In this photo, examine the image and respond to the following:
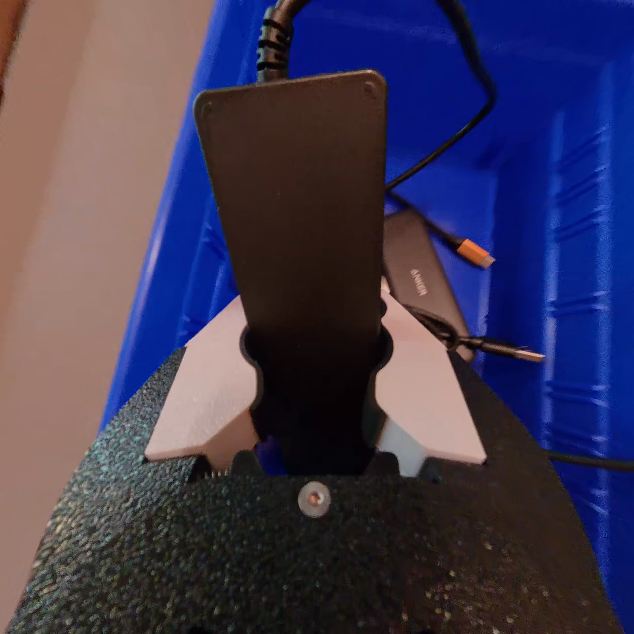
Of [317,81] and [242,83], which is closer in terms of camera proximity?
[317,81]

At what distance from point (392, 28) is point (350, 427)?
8.46 inches

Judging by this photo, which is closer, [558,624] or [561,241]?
[558,624]

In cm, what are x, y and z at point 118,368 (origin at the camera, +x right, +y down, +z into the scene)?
(-7.2, 1.8, 9.6)

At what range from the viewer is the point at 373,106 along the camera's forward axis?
61mm

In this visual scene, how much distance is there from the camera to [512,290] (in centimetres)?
18.5

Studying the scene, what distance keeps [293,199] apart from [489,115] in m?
0.203

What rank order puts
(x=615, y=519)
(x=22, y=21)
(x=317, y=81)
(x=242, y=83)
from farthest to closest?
(x=22, y=21) > (x=242, y=83) > (x=615, y=519) > (x=317, y=81)

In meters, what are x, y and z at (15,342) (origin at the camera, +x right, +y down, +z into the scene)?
(-0.221, 0.019, 0.195)

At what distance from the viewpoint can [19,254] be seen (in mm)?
204

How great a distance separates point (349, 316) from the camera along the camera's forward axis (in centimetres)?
8.7

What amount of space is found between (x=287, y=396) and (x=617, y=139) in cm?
21.1

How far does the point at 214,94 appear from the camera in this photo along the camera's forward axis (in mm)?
61

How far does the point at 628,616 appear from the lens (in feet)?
0.344

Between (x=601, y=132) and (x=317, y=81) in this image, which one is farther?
(x=601, y=132)

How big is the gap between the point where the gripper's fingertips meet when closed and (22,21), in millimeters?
368

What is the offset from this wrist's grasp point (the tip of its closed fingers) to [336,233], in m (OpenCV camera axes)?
(0.006, -0.009, -0.077)

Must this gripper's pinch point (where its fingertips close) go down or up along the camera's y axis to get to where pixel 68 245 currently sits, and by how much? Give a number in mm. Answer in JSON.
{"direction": "up", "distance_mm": 41}

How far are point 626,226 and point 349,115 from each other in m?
0.156

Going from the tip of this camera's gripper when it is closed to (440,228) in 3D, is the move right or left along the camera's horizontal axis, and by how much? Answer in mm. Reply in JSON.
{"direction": "right", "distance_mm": 97}

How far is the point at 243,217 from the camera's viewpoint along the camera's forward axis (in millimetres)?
75

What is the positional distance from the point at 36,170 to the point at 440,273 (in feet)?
1.061

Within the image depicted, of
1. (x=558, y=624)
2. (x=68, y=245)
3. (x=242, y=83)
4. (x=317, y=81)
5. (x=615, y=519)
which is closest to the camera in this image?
(x=558, y=624)

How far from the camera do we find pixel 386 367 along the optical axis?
85mm

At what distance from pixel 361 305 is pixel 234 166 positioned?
53 mm

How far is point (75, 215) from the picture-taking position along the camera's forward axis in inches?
8.27

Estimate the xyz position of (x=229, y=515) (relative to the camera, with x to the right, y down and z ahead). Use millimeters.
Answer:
(-16, 36, 48)
